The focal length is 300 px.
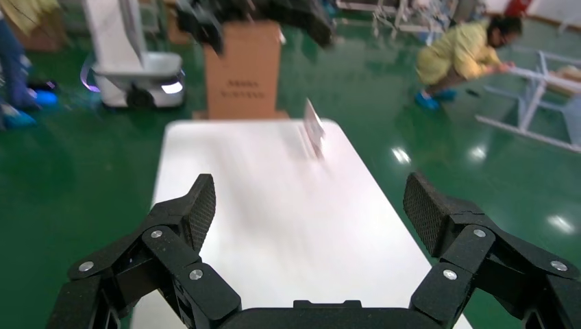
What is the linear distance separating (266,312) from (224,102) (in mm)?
1533

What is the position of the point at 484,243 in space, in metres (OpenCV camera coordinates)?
(0.061, 0.024, 0.094)

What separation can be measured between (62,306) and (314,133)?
2.784 ft

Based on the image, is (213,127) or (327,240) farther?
(213,127)

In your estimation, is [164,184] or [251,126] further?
[251,126]

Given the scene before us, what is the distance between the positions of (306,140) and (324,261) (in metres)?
0.432

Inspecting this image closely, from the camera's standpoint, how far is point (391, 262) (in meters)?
0.609

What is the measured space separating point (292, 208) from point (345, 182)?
0.551ft

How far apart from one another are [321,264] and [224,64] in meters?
1.107

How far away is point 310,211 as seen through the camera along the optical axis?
2.335 feet

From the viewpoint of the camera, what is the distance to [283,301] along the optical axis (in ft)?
1.777

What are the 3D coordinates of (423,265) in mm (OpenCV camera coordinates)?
(265, 198, 601)

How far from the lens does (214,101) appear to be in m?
1.508

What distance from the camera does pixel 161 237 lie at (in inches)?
3.85

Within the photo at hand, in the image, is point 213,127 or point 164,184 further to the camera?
point 213,127

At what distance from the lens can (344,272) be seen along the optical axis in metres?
0.589

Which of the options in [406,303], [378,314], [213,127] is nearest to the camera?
[378,314]

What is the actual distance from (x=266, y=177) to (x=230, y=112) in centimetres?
86.4

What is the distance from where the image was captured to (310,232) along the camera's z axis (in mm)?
664

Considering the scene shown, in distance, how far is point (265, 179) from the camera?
794 mm

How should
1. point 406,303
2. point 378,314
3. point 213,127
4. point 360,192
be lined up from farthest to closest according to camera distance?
point 213,127 > point 360,192 > point 406,303 > point 378,314

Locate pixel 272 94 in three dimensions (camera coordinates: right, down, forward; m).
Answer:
(-0.104, -0.376, 1.542)

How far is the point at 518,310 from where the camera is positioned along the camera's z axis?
9.6cm
